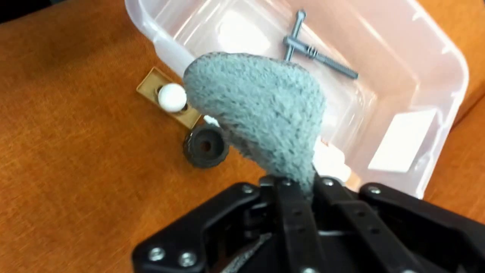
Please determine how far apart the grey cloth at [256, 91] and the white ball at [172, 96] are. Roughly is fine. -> 9 inches
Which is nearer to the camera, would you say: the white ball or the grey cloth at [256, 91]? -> The grey cloth
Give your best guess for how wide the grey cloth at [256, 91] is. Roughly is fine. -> 3 inches
